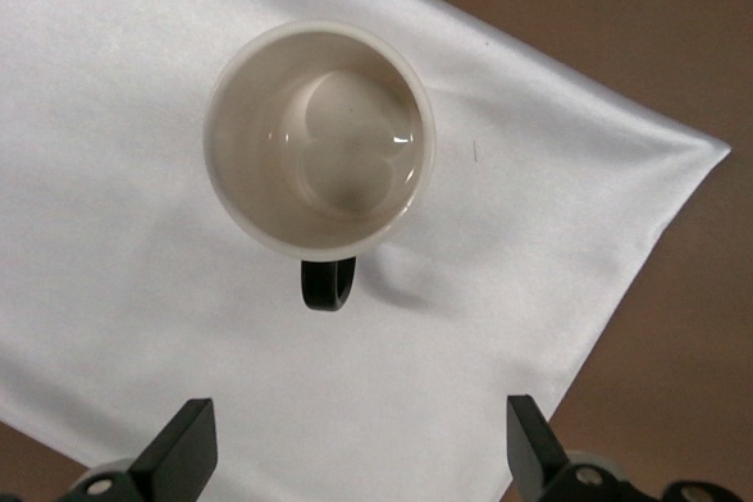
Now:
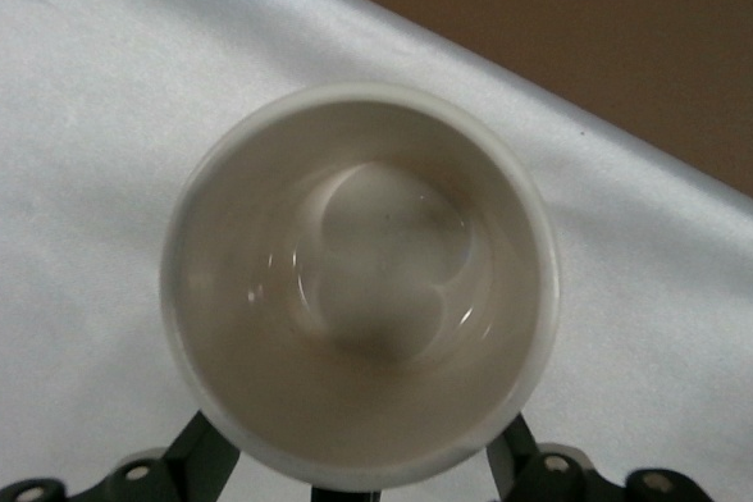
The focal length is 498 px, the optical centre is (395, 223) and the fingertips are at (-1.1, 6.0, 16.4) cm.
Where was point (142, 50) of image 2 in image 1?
out of view
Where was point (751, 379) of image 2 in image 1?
[601, 215]
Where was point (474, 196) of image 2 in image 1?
[410, 93]
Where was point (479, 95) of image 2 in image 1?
[414, 17]
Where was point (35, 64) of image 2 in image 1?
[81, 2]
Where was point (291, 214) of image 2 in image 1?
[282, 109]
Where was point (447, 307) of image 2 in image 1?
[395, 173]
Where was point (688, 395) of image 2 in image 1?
[561, 228]
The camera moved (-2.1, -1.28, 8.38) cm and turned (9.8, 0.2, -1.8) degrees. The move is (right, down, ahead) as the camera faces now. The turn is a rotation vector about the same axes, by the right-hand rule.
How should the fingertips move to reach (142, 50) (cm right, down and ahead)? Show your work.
Match in image 1: out of view, so can't triangulate
Depth ≈ 20.8 cm
Right of the camera ≈ -10.7 cm
Down from the camera ≈ -7.3 cm
From the fingertips = (right, down, depth) − fingertips = (-10.7, -7.3, 20.8) − (-1.1, 6.0, 16.4) = (-9.6, -13.3, 4.4) cm
Would closing now pinch that exact spot? no
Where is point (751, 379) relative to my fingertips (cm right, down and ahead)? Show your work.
Match in image 1: (601, 215)
Lens distortion: small
With the camera's turn undone = (601, 215) rotated by (-9.8, -0.2, 1.8) degrees = (600, 307)
Shift in x = 600 − 751 = -151 px
Pixels from centre = 600 − 395 = 205 px
Depth = (focal length × move right − pixels from centre × move ahead) ÷ shift = (498 × (-2.1) − 205 × 8.38) ÷ (-151) = (-1045.8 − 1717.9) ÷ (-151) = -2763.7 ÷ (-151) = 18.3 cm
Right of the camera ≈ 13.3 cm
Down from the camera ≈ 5.8 cm
From the fingertips = (right, down, depth) − fingertips = (13.3, 5.8, 18.3) − (-1.1, 6.0, 16.4) = (14.4, -0.2, 1.9) cm
Would closing now pinch that exact spot? no
